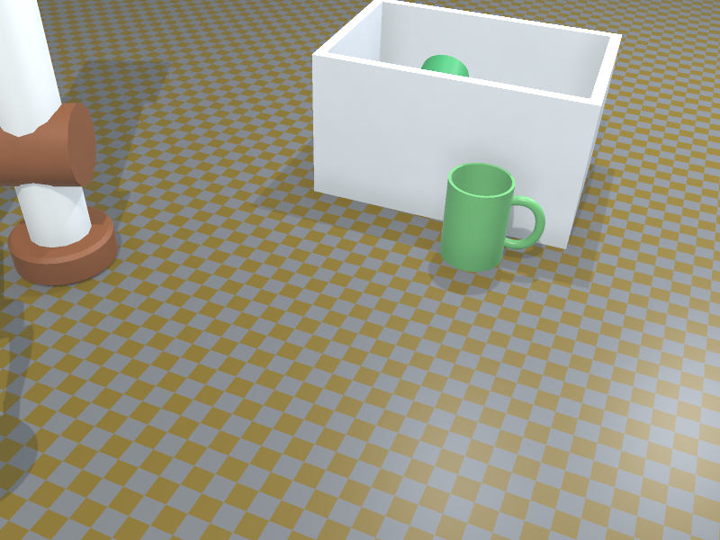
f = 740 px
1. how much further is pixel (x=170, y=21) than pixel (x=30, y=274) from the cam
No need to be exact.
by 59 cm
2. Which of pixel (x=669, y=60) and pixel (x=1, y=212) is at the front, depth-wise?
Pixel (x=1, y=212) is closer.
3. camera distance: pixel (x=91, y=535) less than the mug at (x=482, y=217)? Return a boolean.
true
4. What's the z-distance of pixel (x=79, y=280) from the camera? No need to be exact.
Approximately 74 cm.
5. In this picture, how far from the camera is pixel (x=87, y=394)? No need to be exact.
Around 63 cm.
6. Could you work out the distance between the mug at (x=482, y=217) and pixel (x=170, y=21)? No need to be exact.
Straight line: 84 cm.
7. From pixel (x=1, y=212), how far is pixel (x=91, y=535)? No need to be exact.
About 46 cm apart.
